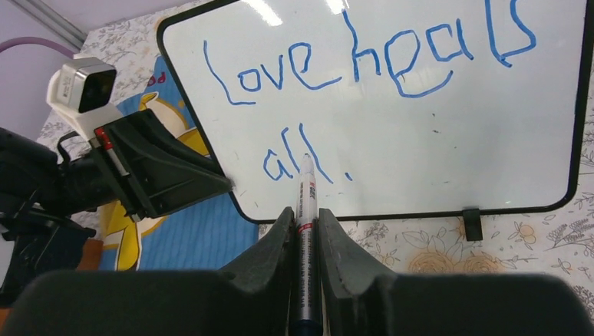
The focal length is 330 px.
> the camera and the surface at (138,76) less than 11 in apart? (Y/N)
N
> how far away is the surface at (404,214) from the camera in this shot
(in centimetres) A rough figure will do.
29 cm
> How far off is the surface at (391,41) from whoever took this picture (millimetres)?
223 mm
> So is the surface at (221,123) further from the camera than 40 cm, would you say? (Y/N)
N
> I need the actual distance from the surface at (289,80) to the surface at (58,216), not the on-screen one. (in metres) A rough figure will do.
0.28 m
